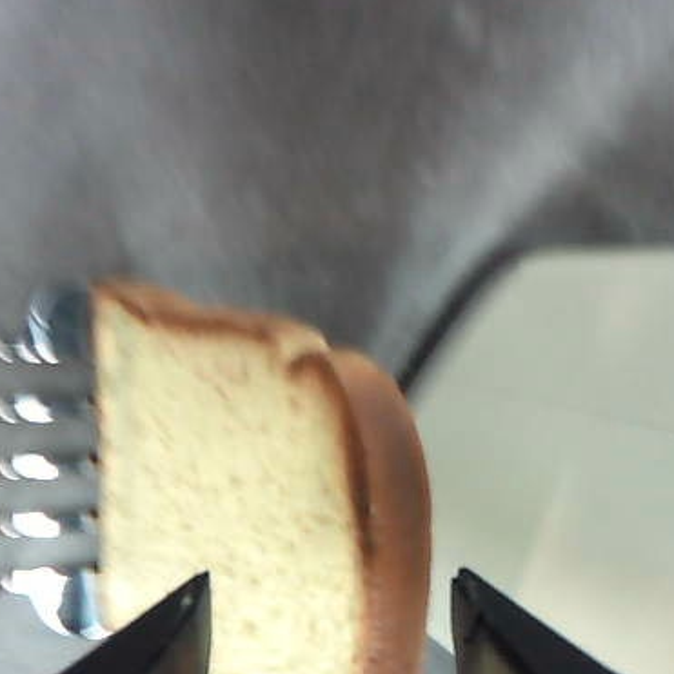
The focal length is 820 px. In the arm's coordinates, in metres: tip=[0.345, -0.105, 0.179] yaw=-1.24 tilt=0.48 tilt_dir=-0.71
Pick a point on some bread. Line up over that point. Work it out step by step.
Bread: at (260, 447)
Going straight down, the gripper lands at: (227, 524)
Offset right in the picture ≈ 0.004 m
Offset up in the picture ≈ 0.019 m
Picture right, in the arm's axes = (cos(yaw), sin(yaw)) = (cos(-1.24), sin(-1.24)) = (0.325, -0.946)
Picture up, in the arm's axes = (-sin(yaw), cos(yaw)) = (0.946, 0.325)
Move = offset right × picture right + offset up × picture up = 0.004 × (0.325, -0.946) + 0.019 × (0.946, 0.325) = (0.019, 0.002) m
Goal = tip + move = (0.345, -0.105) + (0.019, 0.002) = (0.364, -0.103) m
Length of the move = √(0.019² + 0.002²) = 0.019 m
Lined up already (within 0.02 m)? 0.019 < 0.02, so yes
